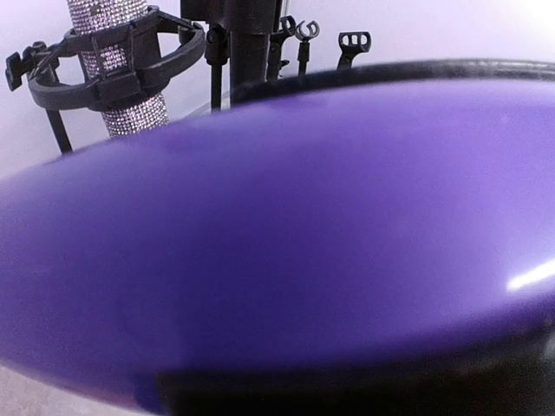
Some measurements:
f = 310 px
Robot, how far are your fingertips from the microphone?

approximately 0.161 metres

